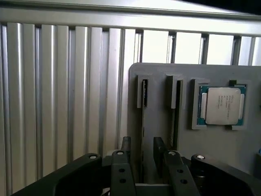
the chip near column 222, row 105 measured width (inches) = 2
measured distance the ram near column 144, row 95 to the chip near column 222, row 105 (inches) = 4
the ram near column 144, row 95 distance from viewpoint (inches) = 7
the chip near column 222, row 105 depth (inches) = 7
